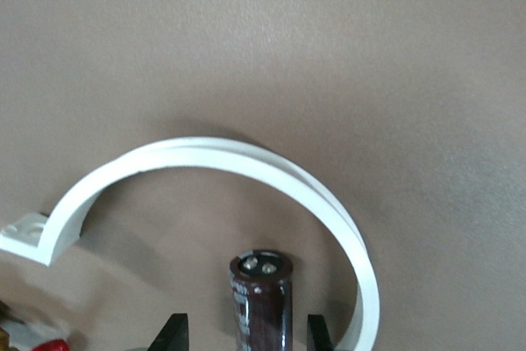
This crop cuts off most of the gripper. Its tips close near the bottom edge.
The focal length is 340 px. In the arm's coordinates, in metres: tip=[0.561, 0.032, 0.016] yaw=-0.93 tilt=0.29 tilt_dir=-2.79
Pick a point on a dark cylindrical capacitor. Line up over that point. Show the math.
Dark cylindrical capacitor: pixel (262, 316)
Going straight down, the gripper lands at: (246, 342)
Error right in the image ~ 0.009 m
Error up in the image ~ 0.021 m
Image right, in the arm's axes = (cos(yaw), sin(yaw)) = (cos(-0.93), sin(-0.93)) = (0.598, -0.802)
Image up, in the arm's axes = (-sin(yaw), cos(yaw)) = (0.802, 0.598)
Move = error right * image right + error up * image up = 0.009 * (0.598, -0.802) + 0.021 * (0.802, 0.598) = (0.022, 0.005) m
Target = tip + move = (0.561, 0.032) + (0.022, 0.005) = (0.583, 0.037) m
Length of the move = sqrt(0.022**2 + 0.005**2) = 0.023 m
Lined up before moving (within 0.02 m)? 0.023 >= 0.02, so no
